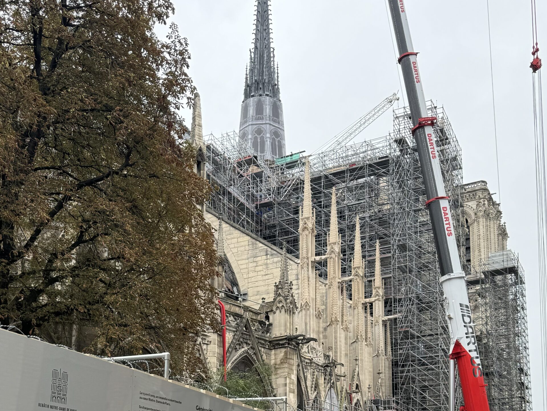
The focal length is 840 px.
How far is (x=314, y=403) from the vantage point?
3664 centimetres

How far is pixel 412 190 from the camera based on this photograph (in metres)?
52.3

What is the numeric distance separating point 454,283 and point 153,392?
36.3 feet

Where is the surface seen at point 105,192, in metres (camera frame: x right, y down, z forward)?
(-3.10, -0.23, 15.35)

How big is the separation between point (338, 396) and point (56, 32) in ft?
96.1

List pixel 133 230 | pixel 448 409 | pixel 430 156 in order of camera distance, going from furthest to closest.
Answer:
pixel 448 409 > pixel 430 156 > pixel 133 230

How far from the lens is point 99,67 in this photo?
1584 cm

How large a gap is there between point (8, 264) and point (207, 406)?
6.19 metres

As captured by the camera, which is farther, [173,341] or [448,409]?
[448,409]

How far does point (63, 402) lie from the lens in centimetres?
672

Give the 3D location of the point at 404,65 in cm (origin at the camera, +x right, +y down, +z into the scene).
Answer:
(317, -338, 2026)

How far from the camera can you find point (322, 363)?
38.3 meters

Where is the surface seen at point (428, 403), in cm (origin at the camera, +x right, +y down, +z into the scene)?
(866, 1108, 4727)

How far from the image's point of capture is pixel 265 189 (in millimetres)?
55961

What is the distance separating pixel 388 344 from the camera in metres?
52.1

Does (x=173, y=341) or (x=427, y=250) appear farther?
(x=427, y=250)

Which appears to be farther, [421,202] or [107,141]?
[421,202]

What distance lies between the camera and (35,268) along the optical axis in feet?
49.7

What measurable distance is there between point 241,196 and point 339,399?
16.1m

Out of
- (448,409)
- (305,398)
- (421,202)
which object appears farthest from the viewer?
(421,202)

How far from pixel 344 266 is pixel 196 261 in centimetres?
3788

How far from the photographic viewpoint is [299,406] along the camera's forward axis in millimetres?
36760

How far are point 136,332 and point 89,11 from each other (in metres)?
6.14
